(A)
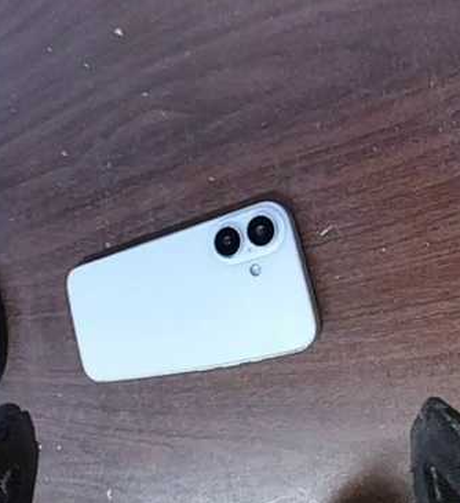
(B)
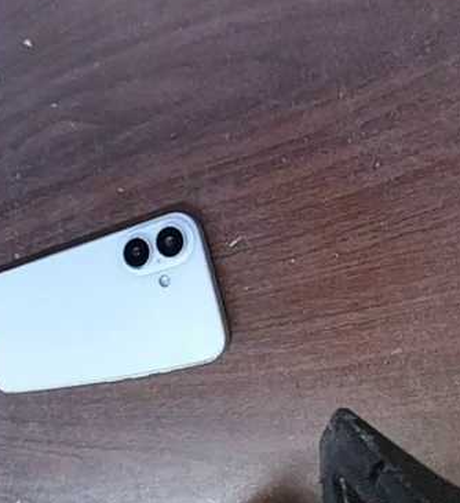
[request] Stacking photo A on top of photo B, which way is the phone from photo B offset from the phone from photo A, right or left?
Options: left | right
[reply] left
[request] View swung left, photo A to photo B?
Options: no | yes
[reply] no
